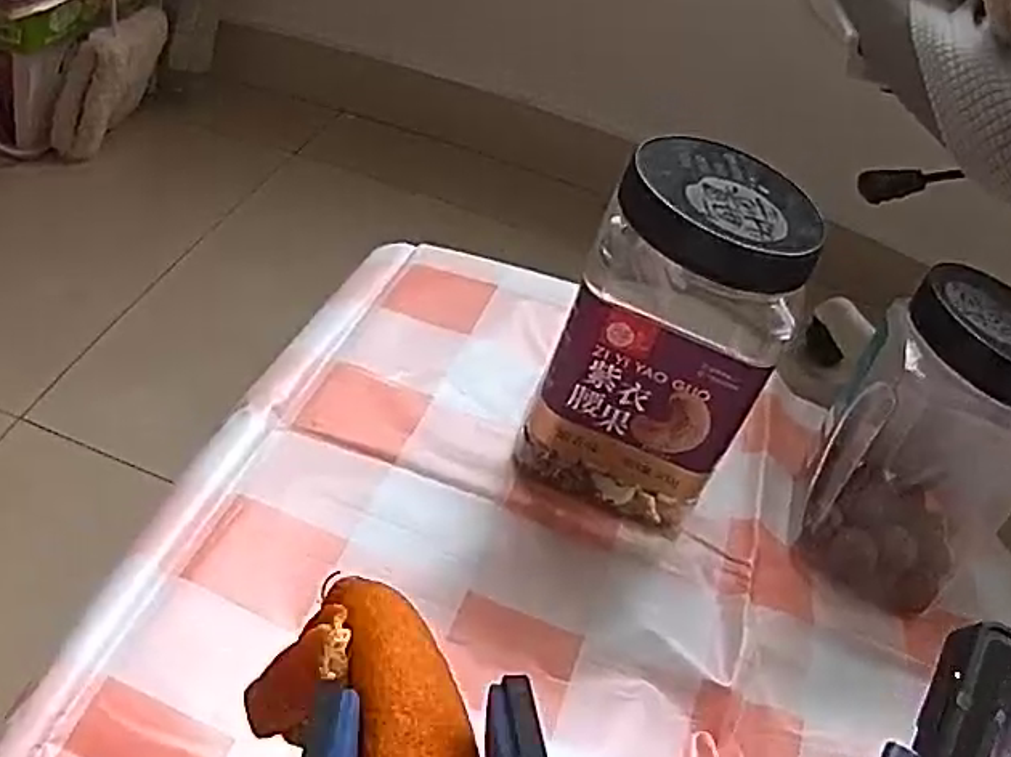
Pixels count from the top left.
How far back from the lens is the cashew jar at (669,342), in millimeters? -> 413
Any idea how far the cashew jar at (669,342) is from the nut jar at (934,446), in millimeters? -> 139
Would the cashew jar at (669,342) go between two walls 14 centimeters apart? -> yep
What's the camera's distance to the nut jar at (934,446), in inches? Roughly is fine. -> 16
